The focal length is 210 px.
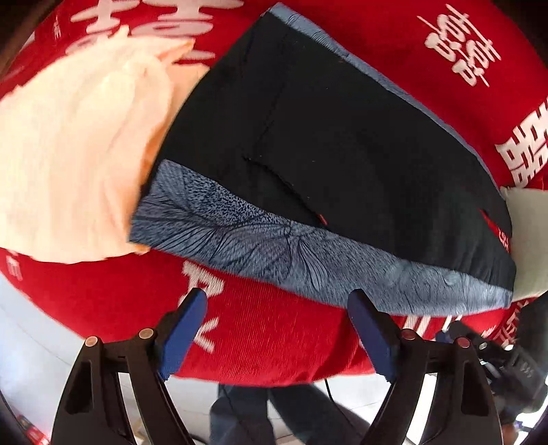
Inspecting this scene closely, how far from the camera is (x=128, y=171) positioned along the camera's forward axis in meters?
0.121

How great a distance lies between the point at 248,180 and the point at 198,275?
0.257ft

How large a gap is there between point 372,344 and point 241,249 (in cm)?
8.8

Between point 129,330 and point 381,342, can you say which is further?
point 129,330

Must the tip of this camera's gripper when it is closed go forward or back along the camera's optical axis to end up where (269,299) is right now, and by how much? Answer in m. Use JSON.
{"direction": "forward", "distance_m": 0.034}

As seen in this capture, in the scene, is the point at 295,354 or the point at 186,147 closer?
the point at 186,147

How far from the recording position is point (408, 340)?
68 millimetres

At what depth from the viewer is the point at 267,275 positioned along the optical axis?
0.426 feet

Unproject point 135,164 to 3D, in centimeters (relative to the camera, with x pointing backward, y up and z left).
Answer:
(-12.3, 4.9, 10.2)

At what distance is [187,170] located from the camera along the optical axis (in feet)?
0.421

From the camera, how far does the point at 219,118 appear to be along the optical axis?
139 mm

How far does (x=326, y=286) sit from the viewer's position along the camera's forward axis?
146mm

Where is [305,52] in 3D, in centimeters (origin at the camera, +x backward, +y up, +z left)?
(-18.3, 21.6, -3.5)

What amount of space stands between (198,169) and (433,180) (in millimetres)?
268

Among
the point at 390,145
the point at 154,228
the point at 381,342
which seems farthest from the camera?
the point at 390,145

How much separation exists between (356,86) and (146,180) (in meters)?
0.252

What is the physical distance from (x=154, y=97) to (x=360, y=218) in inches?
8.47

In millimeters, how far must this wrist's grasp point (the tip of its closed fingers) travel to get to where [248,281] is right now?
35

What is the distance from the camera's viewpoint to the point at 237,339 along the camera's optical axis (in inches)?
6.30

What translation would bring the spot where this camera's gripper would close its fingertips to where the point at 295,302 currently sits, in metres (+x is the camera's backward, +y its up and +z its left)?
(-0.040, -0.023, -0.016)

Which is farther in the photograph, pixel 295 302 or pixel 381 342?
pixel 295 302

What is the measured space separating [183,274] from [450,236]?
0.999 feet

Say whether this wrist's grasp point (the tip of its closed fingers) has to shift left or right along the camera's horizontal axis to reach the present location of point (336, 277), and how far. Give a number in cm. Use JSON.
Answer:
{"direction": "right", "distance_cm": 4.5}

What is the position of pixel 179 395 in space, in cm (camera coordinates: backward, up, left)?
(-61.9, -67.6, 40.3)

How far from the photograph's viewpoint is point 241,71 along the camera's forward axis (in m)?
0.148

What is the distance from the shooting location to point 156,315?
0.140 metres

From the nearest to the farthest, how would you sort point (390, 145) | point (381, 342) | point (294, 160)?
point (381, 342), point (294, 160), point (390, 145)
